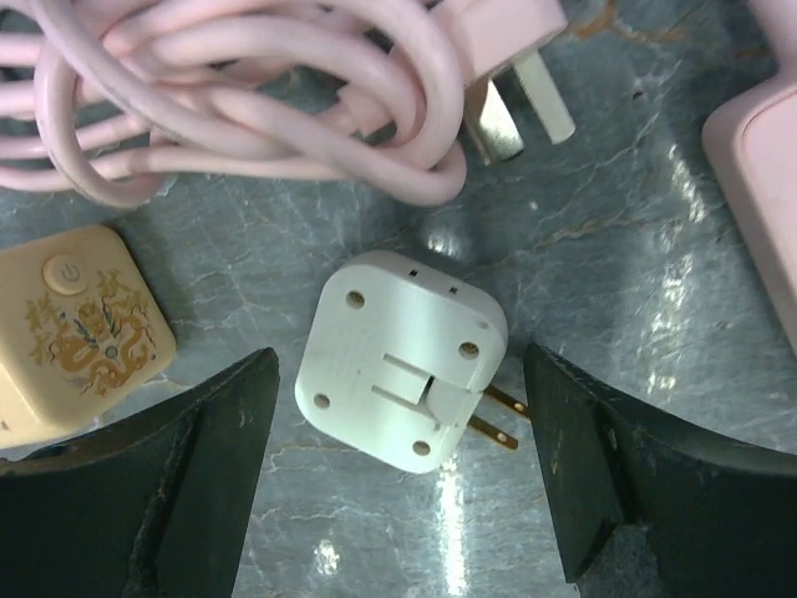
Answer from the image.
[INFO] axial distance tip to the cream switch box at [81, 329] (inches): 0.4
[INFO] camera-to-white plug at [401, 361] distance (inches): 5.7
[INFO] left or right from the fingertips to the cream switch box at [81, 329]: left
